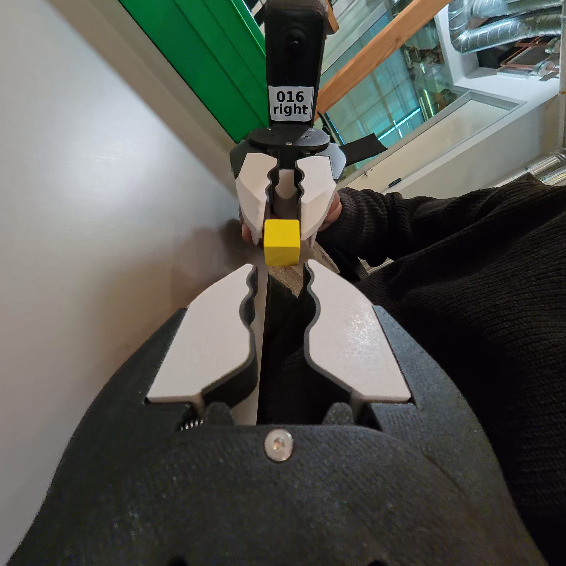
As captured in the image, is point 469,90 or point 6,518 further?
point 469,90

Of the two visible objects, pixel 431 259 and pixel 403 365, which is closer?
pixel 403 365

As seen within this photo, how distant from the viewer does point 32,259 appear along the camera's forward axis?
0.344 feet

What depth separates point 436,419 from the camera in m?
0.057

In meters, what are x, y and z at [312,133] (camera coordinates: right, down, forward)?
(0.027, -0.136, 0.217)

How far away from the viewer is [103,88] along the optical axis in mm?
189

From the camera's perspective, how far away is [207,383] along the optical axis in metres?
0.066

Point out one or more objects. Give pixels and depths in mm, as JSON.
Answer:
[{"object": "small yellow cube", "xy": [281, 242], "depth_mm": 132}, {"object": "green bin", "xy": [208, 61], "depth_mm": 299}]

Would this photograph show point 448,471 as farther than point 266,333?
No

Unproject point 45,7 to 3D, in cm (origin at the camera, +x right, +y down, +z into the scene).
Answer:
(-17.8, -20.7, 17.8)

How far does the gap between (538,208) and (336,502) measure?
0.371 m

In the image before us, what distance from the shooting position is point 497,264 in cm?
25.8

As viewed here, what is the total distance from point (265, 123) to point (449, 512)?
40.8cm

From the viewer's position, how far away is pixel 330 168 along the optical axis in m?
0.182

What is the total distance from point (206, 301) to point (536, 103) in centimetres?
367.2

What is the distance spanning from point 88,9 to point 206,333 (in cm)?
33.9

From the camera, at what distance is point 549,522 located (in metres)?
0.147

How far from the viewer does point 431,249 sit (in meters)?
0.322
